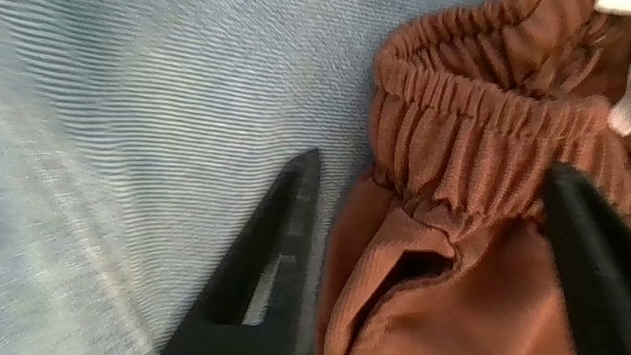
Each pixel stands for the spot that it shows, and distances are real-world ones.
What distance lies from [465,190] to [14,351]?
135 millimetres

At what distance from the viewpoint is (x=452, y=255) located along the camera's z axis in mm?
159

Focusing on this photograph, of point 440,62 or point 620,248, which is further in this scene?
point 440,62

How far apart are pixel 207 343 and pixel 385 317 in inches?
3.62

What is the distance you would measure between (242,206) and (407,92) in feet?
0.22

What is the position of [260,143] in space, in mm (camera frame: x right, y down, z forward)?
(-18, -11, 184)

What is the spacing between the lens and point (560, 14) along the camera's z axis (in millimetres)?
175

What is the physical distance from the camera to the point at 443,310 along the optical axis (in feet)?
0.54

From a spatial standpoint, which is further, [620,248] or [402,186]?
[402,186]

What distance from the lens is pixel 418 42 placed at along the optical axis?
18.9cm

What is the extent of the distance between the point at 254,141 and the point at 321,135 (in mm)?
25

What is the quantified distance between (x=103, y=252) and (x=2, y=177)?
0.03m

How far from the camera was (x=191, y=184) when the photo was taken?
0.576ft

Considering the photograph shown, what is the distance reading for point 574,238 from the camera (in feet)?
0.31

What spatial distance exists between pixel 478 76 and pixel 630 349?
12.9 cm

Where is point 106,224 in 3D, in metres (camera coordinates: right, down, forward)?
(-0.061, 0.014, 0.165)

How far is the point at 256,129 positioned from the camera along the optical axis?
18.3 centimetres

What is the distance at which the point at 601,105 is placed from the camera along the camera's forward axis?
161mm

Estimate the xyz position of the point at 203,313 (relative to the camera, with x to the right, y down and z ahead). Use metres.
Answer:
(-0.017, 0.021, 0.084)

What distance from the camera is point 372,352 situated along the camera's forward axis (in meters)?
0.16

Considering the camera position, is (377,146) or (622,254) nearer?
(622,254)
